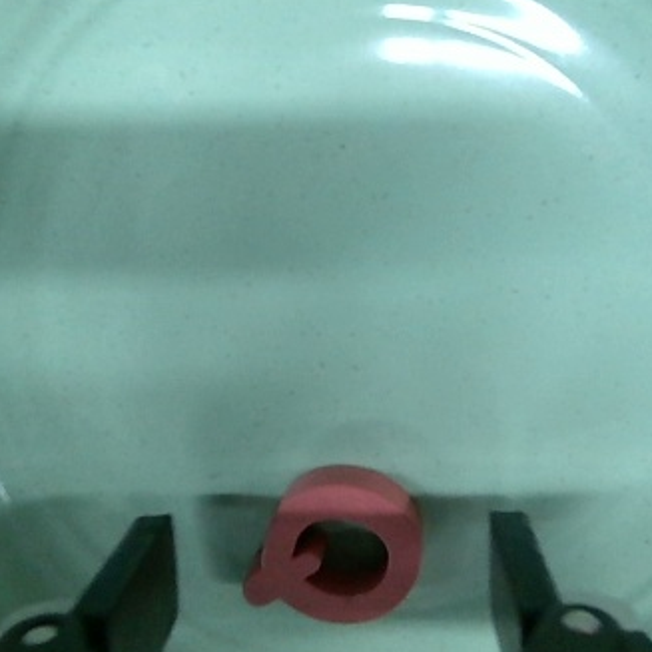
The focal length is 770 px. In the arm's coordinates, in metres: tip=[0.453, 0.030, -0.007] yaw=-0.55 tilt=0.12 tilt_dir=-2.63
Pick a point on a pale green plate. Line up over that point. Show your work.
Pale green plate: at (489, 142)
Going straight down, the gripper lands at: (330, 545)
Gap right in the picture ≈ 0.031 m
Gap up in the picture ≈ 0.085 m
Picture right, in the arm's axes = (cos(yaw), sin(yaw)) = (cos(-0.55), sin(-0.55)) = (0.853, -0.523)
Picture up, in the arm's axes = (-sin(yaw), cos(yaw)) = (0.523, 0.853)
Move = gap right × picture right + gap up × picture up = 0.031 × (0.853, -0.523) + 0.085 × (0.523, 0.853) = (0.071, 0.056) m
New position = tip + move = (0.453, 0.030) + (0.071, 0.056) = (0.524, 0.086) m
Length of the move = √(0.071² + 0.056²) = 0.090 m
Lined up already (within 0.02 m)? 0.090 ≥ 0.02, so no
